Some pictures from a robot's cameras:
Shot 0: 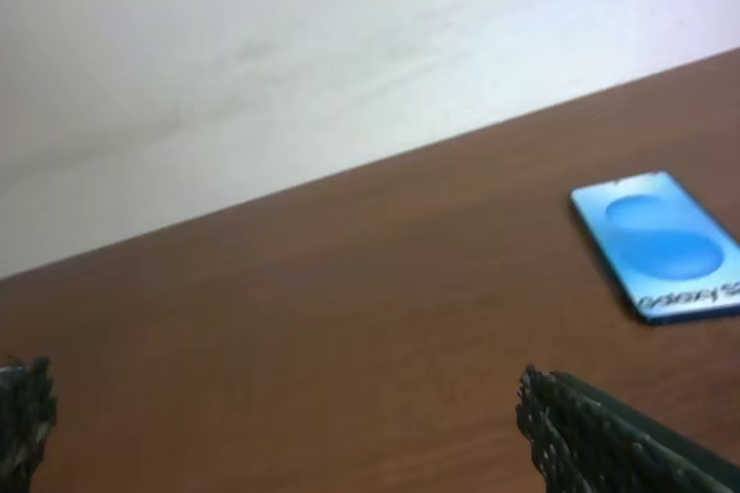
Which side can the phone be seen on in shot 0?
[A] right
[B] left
[A] right
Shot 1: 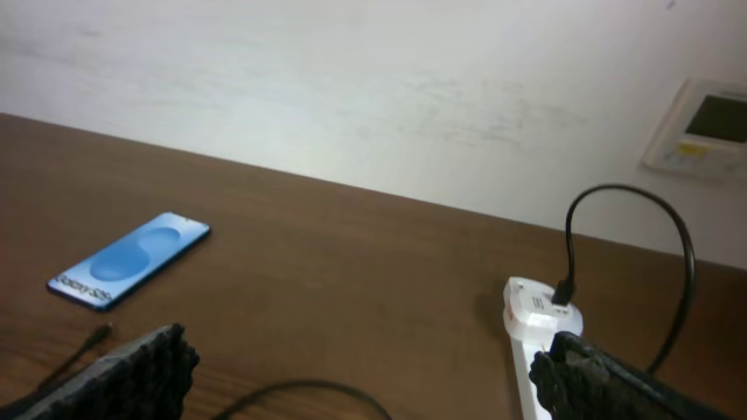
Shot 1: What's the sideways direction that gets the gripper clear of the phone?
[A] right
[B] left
[A] right
